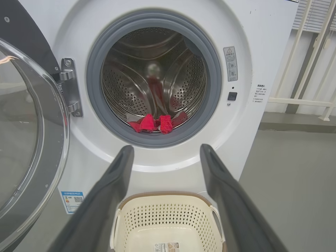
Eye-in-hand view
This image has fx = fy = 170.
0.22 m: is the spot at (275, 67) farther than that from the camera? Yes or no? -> Yes
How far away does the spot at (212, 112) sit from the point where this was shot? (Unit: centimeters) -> 46.8 cm
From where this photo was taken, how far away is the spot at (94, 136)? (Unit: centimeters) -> 47.9 cm
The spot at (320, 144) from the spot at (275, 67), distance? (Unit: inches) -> 59.7 in
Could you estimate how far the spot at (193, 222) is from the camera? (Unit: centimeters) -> 58.3 cm
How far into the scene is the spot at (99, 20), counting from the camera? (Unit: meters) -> 0.355 m
